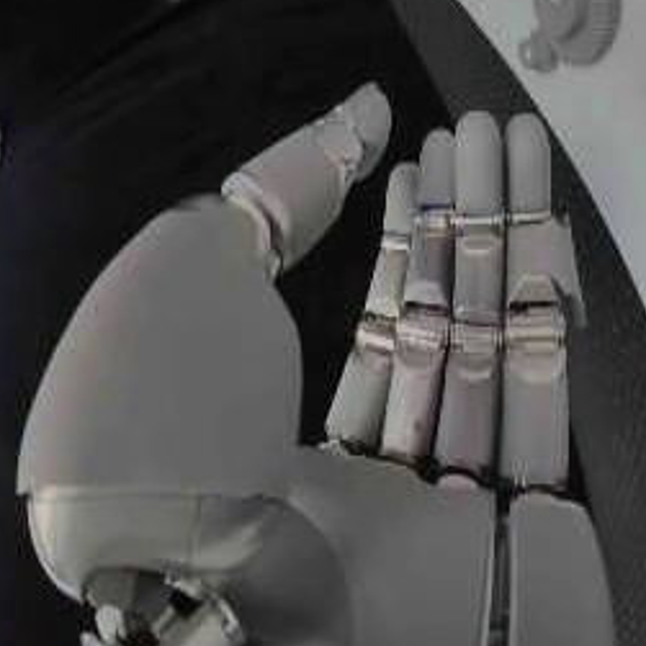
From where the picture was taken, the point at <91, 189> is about 92.9 centimetres away.
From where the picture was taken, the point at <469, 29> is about 25.5 centimetres away.
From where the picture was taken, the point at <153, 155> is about 89.6 centimetres away.
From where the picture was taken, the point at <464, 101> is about 32.6 centimetres away.
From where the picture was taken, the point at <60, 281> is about 85.3 centimetres away.
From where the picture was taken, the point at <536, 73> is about 18.7 centimetres away.
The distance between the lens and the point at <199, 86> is 93.3 centimetres.
